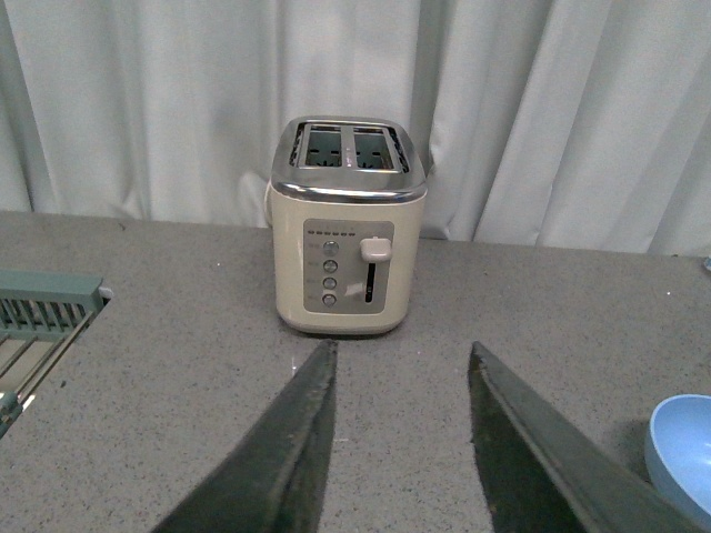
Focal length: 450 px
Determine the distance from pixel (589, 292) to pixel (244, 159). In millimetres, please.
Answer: Close to 533 mm.
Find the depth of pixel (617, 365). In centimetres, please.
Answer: Its depth is about 49.7 cm.
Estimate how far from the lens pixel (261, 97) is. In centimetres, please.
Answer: Around 61.9 cm.
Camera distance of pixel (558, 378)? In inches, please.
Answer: Approximately 18.7 in.
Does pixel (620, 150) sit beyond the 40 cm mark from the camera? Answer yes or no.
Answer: yes
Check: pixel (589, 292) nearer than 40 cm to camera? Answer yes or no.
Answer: no
